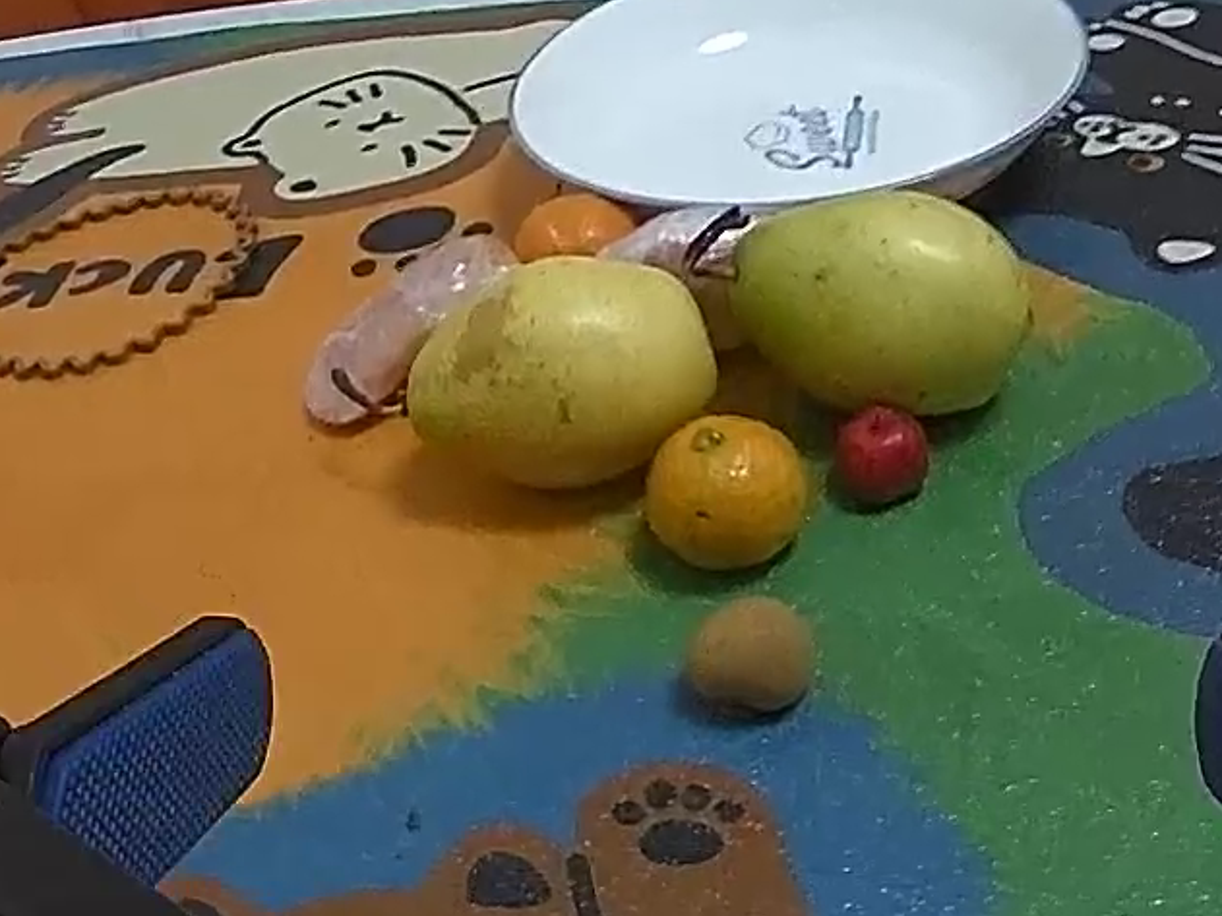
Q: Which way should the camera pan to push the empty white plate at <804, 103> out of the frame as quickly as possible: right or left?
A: left
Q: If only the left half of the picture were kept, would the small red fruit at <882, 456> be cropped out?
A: yes
